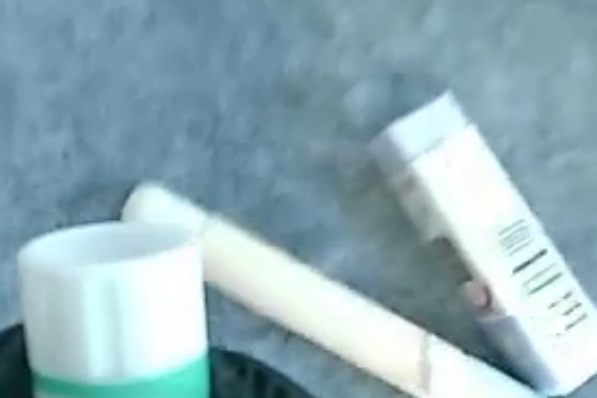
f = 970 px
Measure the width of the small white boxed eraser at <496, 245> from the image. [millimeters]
I'd estimate 17 millimeters.

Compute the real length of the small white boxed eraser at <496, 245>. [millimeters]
I'd guess 59 millimeters.

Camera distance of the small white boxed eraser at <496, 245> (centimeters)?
About 18.3 centimeters.

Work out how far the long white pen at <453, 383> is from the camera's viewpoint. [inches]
About 7.2 inches from the camera.

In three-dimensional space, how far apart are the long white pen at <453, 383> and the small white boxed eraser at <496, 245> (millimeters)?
Estimated: 27 millimeters.

